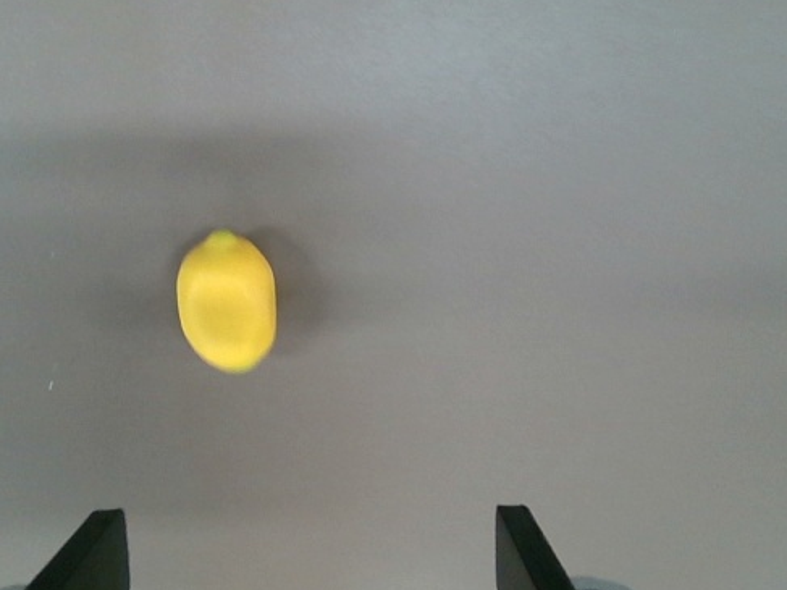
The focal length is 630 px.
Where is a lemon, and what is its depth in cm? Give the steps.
Pixel: (225, 278)
Endpoints: (226, 230), (226, 370)
Span in pixels = 370 − 230 = 140 px
Actual span ≈ 8.9 cm
Depth = focal length × actual span ÷ span in pixels = 630 × 8.9 ÷ 140 = 40.0 cm
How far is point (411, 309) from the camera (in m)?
0.436
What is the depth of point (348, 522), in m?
0.489
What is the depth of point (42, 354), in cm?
44.4
